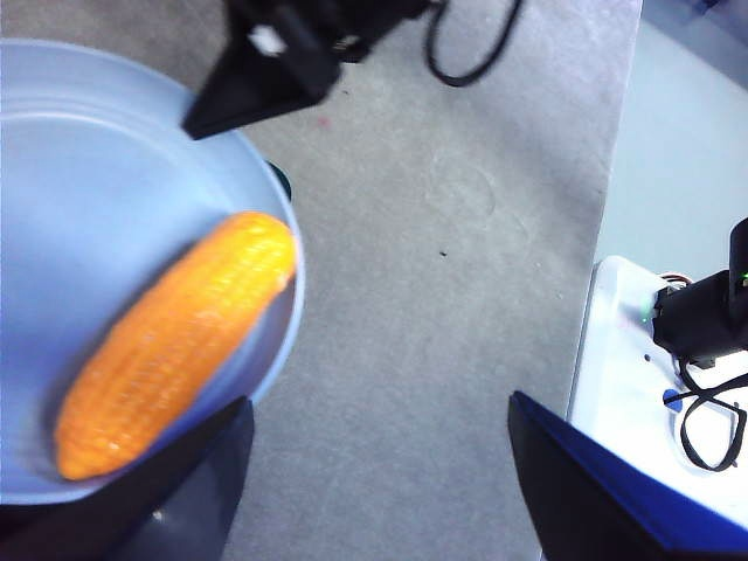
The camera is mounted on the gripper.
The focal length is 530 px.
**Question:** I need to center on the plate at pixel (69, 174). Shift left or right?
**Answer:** Left.

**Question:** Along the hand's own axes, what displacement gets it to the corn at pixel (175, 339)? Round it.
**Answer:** Left by 9 cm, down by 4 cm, forward by 11 cm.

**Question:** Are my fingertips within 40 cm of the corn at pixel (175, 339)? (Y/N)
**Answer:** Y.

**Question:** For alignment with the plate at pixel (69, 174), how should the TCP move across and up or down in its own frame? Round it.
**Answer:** Left by 16 cm, up by 3 cm.

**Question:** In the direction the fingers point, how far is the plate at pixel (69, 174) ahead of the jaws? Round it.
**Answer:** 17 cm.

